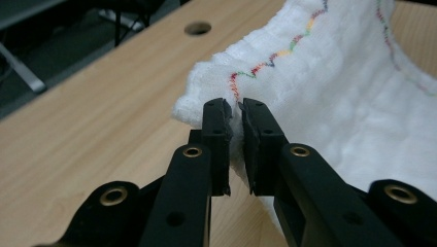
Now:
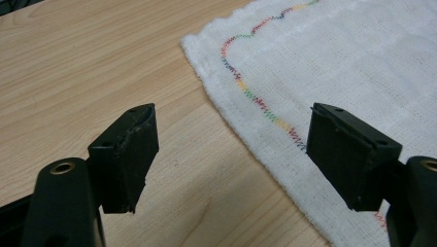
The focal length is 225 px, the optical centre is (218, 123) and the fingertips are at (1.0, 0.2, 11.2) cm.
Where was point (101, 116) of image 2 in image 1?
[58, 187]
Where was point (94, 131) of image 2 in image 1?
[54, 198]
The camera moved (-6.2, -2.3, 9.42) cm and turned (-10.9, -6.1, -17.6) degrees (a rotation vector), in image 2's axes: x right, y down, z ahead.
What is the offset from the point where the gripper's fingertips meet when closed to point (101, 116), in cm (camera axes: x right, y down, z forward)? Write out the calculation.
Same point in image 1: (58, 187)
Lens distortion: small
Corrected for the turn = (58, 187) rotated by (10.9, 6.1, 17.6) degrees = (89, 97)
Parallax in y = 97 - 116 = -19 px
Pixels from centre = 97 - 123 = -26 px
Depth = (focal length * move down - pixels from centre * move ahead) / parallax = (225 * (-2.3) - (-26) * 9.42) / (-19) = (-517.5 - (-244.92)) / (-19) = -272.58 / (-19) = 14.3 cm
Right of the camera = (x - centre x) * depth / focal length = (101 - 218) * 14.3 / 225 = -7.4 cm
Down from the camera = (y - centre y) * depth / focal length = (116 - 123) * 14.3 / 225 = -0.4 cm
Offset = (right, down, depth) - fingertips = (-7.4, -0.4, 14.3) - (1.0, 0.2, 11.2) = (-8.4, -0.6, 3.1) cm
Would closing now pinch that exact spot? no
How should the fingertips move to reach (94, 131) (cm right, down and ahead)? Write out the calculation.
Same point in image 1: (54, 198)
Lens distortion: small
Corrected for the turn = (54, 198) rotated by (10.9, 6.1, 17.6) degrees = (84, 106)
Parallax in y = 106 - 131 = -25 px
Pixels from centre = 106 - 123 = -17 px
Depth = (focal length * move down - pixels from centre * move ahead) / parallax = (225 * (-2.3) - (-17) * 9.42) / (-25) = (-517.5 - (-160.14)) / (-25) = -357.36 / (-25) = 14.3 cm
Right of the camera = (x - centre x) * depth / focal length = (94 - 218) * 14.3 / 225 = -7.9 cm
Down from the camera = (y - centre y) * depth / focal length = (131 - 123) * 14.3 / 225 = 0.5 cm
Offset = (right, down, depth) - fingertips = (-7.9, 0.5, 14.3) - (1.0, 0.2, 11.2) = (-8.9, 0.3, 3.1) cm
Would closing now pinch that exact spot? no
